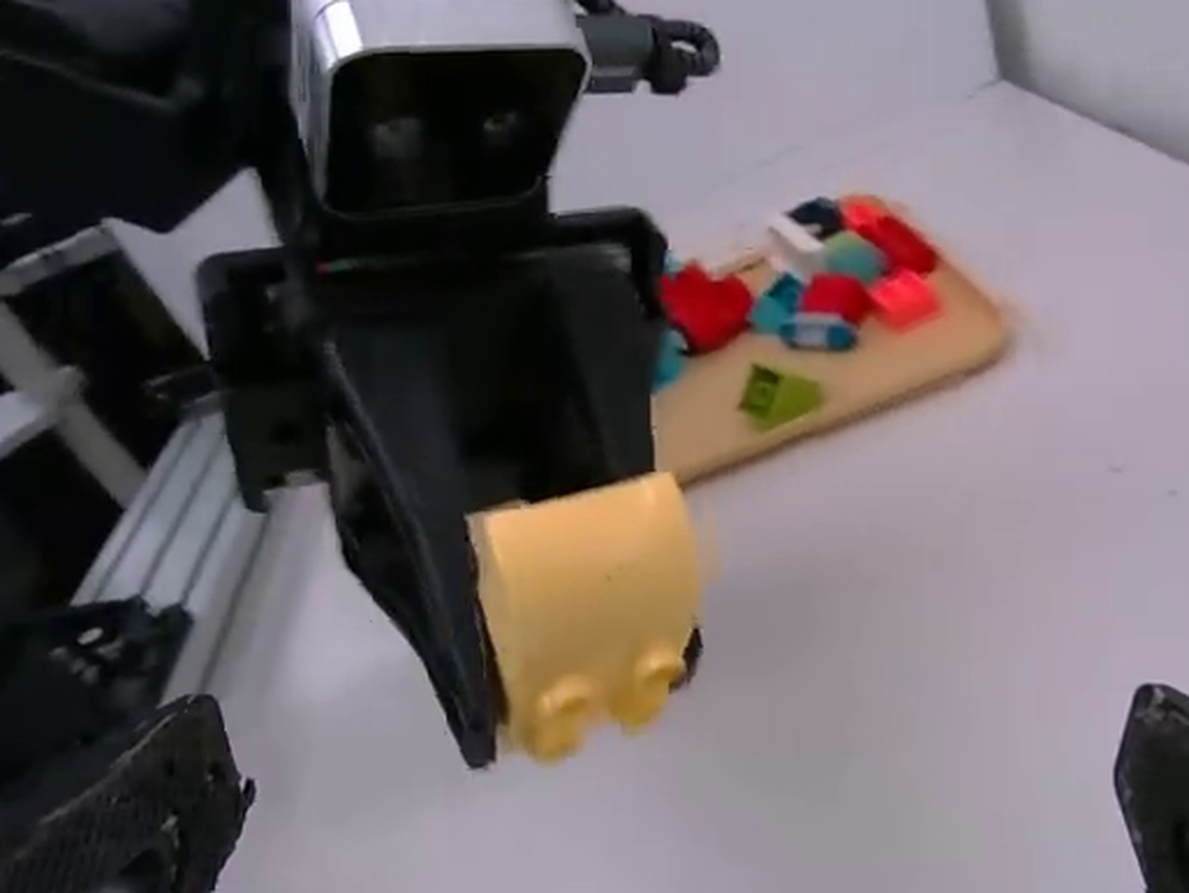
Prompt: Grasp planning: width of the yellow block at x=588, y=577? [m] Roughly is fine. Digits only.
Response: 0.03

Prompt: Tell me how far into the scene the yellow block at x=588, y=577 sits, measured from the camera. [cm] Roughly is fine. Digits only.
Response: 14

